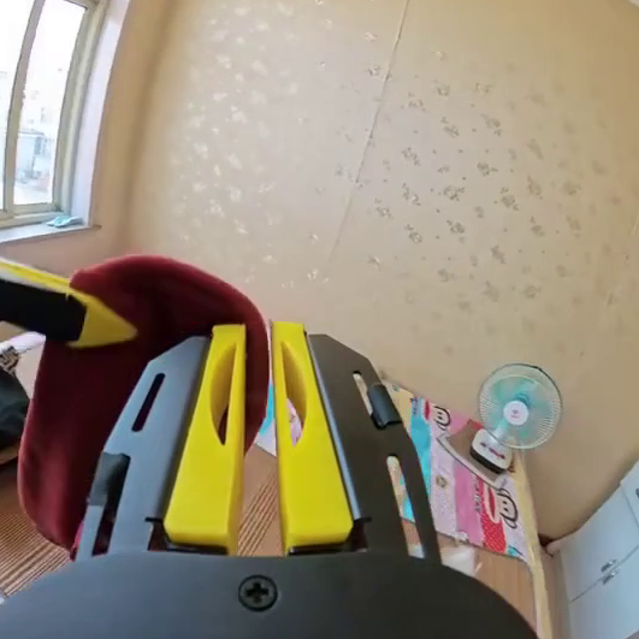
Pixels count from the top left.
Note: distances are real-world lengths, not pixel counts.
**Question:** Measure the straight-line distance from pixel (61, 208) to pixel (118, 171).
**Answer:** Roughly 0.45 m in a straight line.

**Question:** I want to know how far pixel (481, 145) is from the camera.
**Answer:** Somewhere near 1.40 m.

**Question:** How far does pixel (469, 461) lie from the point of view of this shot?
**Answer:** It's about 1.43 m away.

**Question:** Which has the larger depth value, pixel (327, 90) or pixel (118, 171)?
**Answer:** The farther one is pixel (118, 171).

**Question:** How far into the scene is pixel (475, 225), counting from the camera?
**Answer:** Pixel (475, 225) sits about 1.51 m away.

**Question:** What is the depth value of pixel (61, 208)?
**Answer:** About 1.72 m from the camera.

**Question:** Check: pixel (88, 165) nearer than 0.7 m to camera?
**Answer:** Nope.

